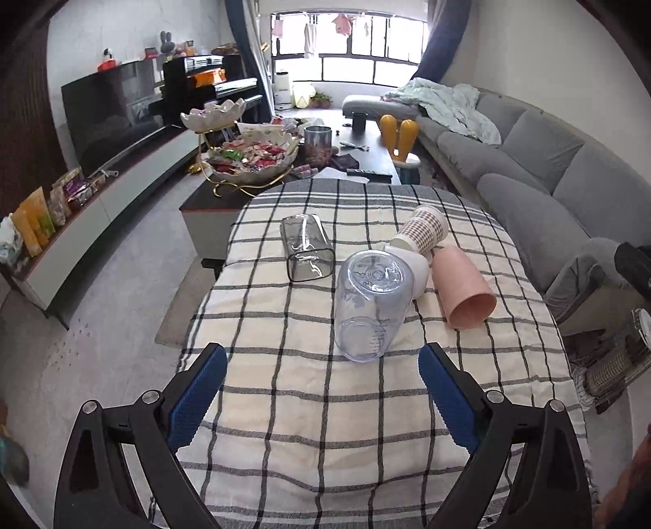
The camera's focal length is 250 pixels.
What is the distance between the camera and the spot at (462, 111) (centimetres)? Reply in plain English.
About 153.3cm from the camera.
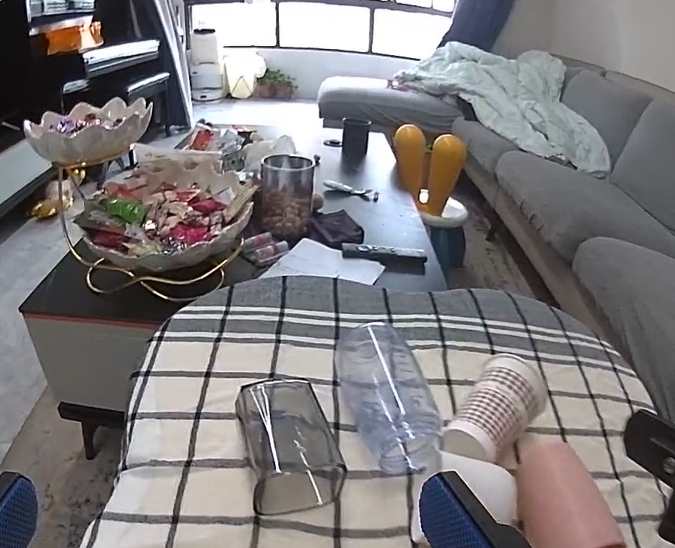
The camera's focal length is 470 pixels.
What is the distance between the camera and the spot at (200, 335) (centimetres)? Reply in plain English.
About 45.8cm from the camera.
